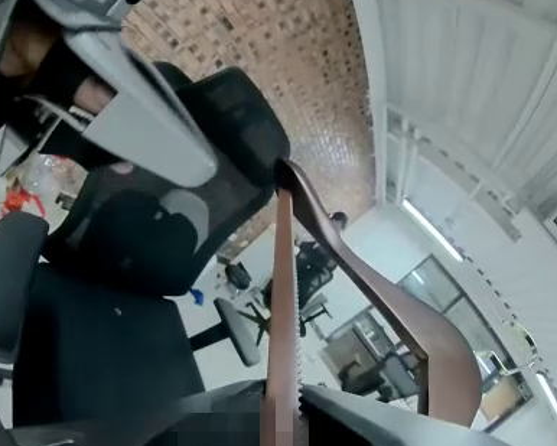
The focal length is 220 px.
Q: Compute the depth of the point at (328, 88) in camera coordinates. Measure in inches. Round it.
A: Approximately 114 inches.
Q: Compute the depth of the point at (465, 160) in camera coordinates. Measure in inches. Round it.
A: Approximately 108 inches.
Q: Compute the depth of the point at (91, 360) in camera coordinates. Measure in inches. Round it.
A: Approximately 22 inches.
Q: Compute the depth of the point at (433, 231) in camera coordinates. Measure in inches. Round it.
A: Approximately 175 inches.
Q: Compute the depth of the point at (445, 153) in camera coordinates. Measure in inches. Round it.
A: Approximately 140 inches.
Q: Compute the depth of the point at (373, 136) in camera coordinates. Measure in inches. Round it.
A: Approximately 164 inches.
